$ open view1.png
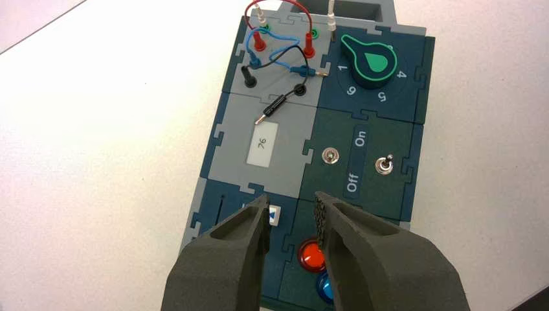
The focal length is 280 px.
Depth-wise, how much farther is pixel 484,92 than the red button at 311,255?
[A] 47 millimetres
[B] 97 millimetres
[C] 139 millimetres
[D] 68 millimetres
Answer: B
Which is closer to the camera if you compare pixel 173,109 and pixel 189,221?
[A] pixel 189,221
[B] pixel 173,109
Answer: A
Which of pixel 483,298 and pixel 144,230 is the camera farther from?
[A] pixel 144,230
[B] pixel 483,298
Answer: A
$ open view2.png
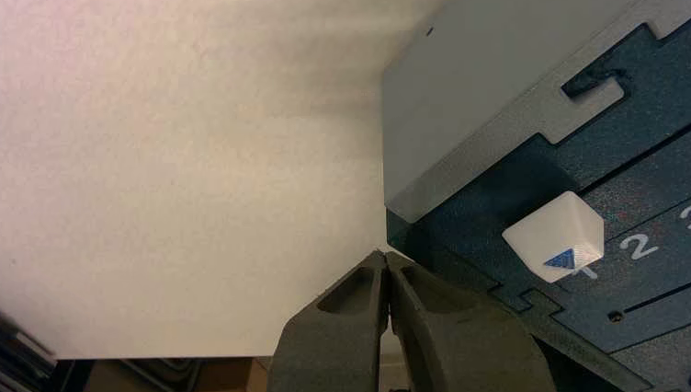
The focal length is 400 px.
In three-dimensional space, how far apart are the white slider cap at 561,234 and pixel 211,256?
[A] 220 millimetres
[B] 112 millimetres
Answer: A
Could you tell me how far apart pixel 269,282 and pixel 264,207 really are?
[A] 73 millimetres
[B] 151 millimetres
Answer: A
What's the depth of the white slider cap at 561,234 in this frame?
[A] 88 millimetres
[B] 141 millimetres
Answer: A
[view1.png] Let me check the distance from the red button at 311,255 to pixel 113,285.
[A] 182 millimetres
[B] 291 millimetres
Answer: B
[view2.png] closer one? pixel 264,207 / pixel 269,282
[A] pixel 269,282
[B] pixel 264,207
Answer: B
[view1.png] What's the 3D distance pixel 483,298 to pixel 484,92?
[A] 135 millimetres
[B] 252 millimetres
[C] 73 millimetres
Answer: B
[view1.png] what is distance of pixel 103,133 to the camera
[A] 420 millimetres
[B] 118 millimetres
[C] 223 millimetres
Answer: A
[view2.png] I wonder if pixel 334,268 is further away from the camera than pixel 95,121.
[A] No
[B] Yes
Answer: B
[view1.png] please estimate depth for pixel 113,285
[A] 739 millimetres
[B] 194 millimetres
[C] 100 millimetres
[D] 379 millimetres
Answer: D
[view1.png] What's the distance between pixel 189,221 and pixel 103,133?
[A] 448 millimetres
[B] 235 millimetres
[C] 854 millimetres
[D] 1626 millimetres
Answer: B
